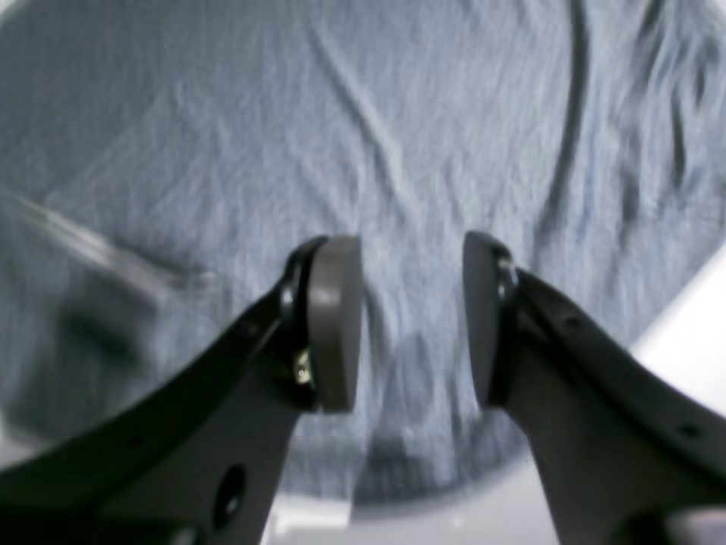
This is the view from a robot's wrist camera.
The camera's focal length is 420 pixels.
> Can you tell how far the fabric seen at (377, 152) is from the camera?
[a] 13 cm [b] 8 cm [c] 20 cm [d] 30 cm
d
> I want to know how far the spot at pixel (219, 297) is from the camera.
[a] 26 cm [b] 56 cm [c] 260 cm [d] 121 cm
a
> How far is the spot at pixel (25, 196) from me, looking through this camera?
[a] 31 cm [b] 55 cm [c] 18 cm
a
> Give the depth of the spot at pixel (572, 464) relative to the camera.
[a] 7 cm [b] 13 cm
a
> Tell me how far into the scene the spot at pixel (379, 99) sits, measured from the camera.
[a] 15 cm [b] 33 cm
b
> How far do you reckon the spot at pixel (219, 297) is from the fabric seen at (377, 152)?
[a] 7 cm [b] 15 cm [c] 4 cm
b
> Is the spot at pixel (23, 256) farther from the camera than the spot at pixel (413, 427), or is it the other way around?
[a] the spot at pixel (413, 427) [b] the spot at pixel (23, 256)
b
